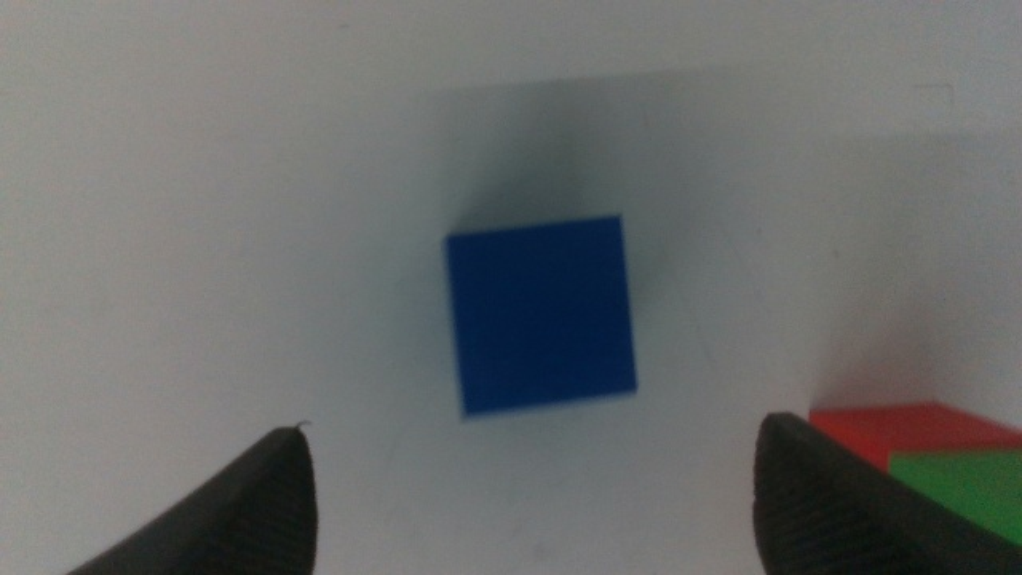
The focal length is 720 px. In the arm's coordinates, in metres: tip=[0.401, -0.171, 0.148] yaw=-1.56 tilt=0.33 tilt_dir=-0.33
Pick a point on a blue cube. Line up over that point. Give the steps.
Blue cube: at (538, 313)
Where the gripper would land: (497, 375)
Gap right in the image: about 0.012 m
Gap up in the image: about 0.017 m
Image right, in the arm's axes = (cos(yaw), sin(yaw)) = (cos(-1.56), sin(-1.56)) = (0.011, -1.000)
Image up, in the arm's axes = (-sin(yaw), cos(yaw)) = (1.000, 0.011)
Move = gap right * image right + gap up * image up = 0.012 * (0.011, -1.000) + 0.017 * (1.000, 0.011) = (0.017, -0.012) m
New position = tip + move = (0.401, -0.171) + (0.017, -0.012) = (0.418, -0.183) m
Distance to move = sqrt(0.017^2 + (-0.012)^2) = 0.021 m
Lined up to begin with (within 0.02 m)? 0.021 >= 0.02, so no
